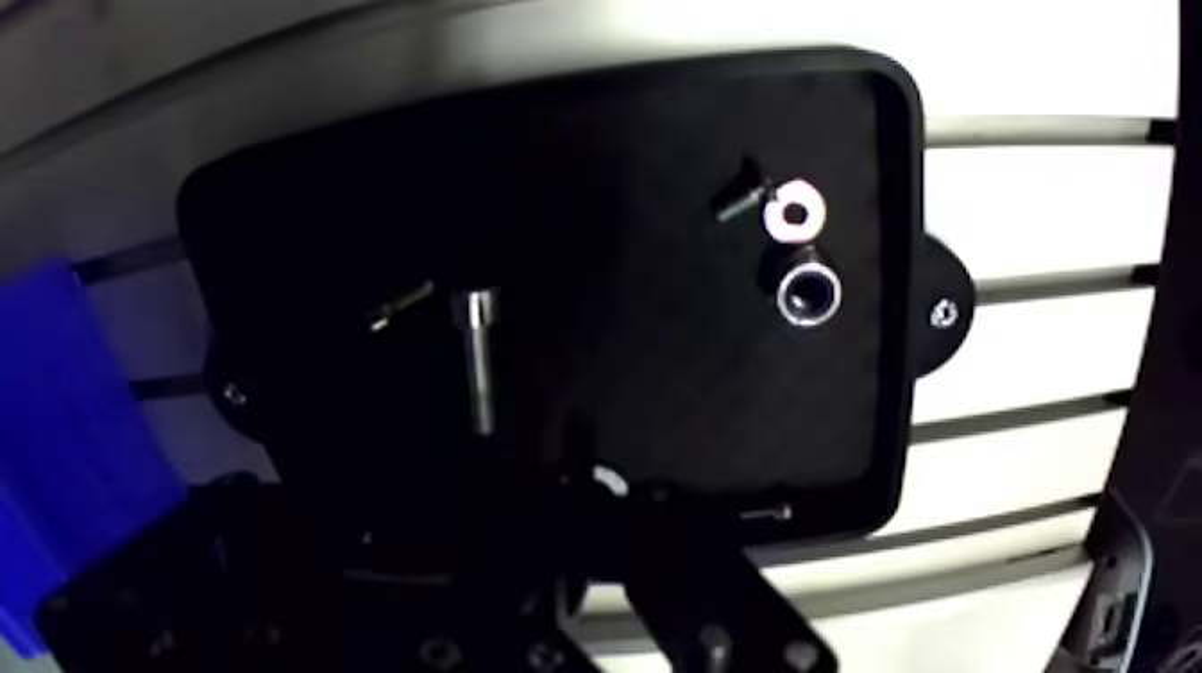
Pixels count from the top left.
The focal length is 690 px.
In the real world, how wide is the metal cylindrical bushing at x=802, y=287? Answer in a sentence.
I'd estimate 1.8 cm.
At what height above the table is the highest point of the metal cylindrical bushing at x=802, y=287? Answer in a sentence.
It reaches 1.7 cm.
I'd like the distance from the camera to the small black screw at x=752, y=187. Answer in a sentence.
Its depth is about 16.7 cm.
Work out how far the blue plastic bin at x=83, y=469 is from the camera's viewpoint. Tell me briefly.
Approximately 18.7 cm.
